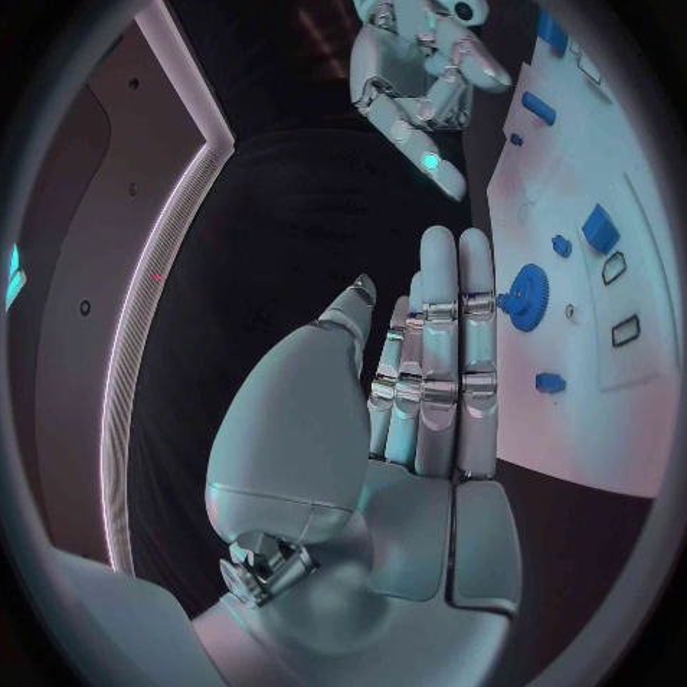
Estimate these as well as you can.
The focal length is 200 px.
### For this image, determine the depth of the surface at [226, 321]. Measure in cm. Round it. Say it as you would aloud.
sixty-six centimetres

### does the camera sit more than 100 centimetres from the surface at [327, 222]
no

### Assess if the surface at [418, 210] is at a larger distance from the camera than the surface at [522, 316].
yes

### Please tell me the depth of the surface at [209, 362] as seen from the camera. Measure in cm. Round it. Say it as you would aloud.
sixty-four centimetres

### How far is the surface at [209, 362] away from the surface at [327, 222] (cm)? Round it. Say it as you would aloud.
sixty centimetres

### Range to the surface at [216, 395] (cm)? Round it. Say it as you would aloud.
sixty centimetres

